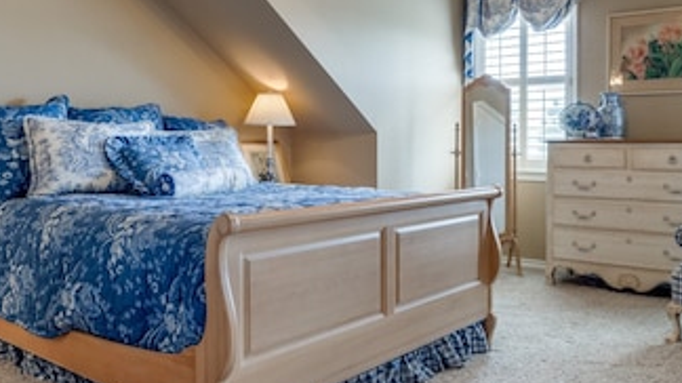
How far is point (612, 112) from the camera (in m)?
4.56
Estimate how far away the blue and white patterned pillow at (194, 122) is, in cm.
396.5
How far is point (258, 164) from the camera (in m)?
4.63
